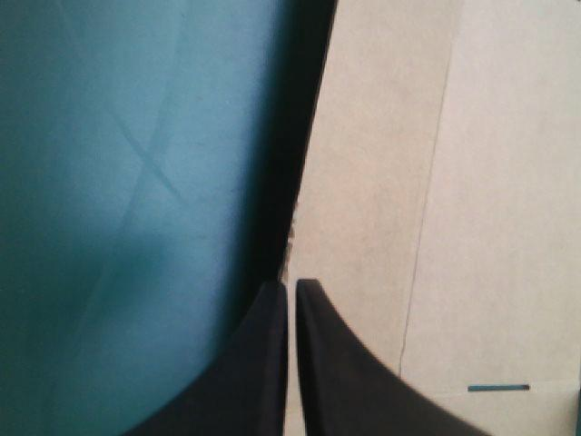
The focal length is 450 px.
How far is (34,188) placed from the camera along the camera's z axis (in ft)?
0.535

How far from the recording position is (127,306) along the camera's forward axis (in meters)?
0.180

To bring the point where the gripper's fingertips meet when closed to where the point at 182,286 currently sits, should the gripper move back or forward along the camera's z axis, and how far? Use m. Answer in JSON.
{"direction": "forward", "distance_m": 0.070}

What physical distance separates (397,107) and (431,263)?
9.2cm

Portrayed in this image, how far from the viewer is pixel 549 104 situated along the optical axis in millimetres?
307

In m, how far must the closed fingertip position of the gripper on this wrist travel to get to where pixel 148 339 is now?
0.090

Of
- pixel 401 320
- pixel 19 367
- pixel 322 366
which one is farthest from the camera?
pixel 401 320

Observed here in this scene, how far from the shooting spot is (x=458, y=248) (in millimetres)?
270

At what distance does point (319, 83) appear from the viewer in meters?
0.219

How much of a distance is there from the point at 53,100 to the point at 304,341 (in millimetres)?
132

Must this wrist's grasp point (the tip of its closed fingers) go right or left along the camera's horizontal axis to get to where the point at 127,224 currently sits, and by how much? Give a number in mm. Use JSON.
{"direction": "left", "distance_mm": 65}

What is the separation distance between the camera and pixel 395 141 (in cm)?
24.2

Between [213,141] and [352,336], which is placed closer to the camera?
[352,336]

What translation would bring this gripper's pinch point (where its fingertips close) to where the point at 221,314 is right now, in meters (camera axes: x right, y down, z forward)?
(-0.030, 0.021, 0.078)

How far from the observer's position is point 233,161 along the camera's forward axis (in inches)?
7.87

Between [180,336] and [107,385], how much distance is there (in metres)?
0.032

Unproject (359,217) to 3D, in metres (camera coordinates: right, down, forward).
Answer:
(0.037, 0.011, 0.232)

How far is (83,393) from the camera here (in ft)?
0.568

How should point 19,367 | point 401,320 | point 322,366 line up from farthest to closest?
point 401,320 → point 19,367 → point 322,366

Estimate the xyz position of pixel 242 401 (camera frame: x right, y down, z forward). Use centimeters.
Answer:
(-0.7, 3.0, 6.7)

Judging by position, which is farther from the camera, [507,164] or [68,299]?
[507,164]

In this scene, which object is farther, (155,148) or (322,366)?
(155,148)

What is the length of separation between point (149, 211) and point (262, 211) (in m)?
0.051

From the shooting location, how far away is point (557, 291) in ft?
1.039

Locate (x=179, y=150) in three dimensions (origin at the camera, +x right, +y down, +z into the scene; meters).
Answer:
(-0.045, -0.019, 0.188)

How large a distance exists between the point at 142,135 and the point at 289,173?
0.068 meters

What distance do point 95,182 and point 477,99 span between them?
0.721ft
